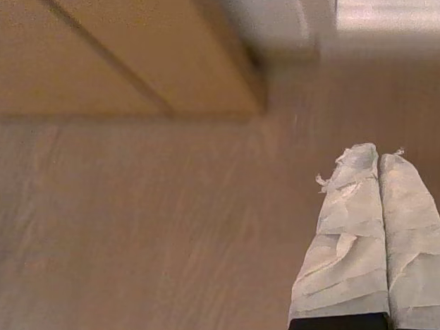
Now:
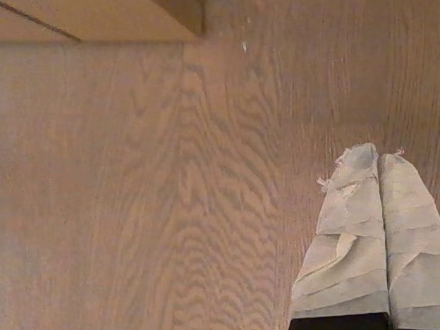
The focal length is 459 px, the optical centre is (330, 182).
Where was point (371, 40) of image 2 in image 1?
[391, 114]
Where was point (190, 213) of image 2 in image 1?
[243, 246]
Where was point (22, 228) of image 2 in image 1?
[107, 258]
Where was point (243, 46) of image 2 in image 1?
[295, 118]
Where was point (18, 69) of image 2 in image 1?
[123, 135]
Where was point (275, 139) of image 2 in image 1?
[315, 188]
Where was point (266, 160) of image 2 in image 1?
[308, 204]
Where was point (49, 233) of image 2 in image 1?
[128, 261]
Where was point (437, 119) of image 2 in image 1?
out of view
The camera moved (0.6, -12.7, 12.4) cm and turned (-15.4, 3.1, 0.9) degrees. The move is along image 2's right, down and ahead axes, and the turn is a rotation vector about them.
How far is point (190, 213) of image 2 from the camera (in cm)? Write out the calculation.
Match in image 1: (243, 246)
Lens distortion: small
Without the rotation = (243, 246) rotated by (15.4, -3.1, -0.9) degrees = (217, 123)
Shift in y = 123 - 213 = -90 px
Pixels from centre = 123 - 182 = -59 px
Depth = (focal length * move down - pixels from centre * move ahead) / shift = (459 * (-12.7) - (-59) * 12.4) / (-90) = (-5829.3 - (-731.6)) / (-90) = -5097.7 / (-90) = 56.6 cm
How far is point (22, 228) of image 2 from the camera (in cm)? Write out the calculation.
Match in image 1: (107, 258)
Lens distortion: too large to triangulate
Depth by eye ~ 59.0 cm
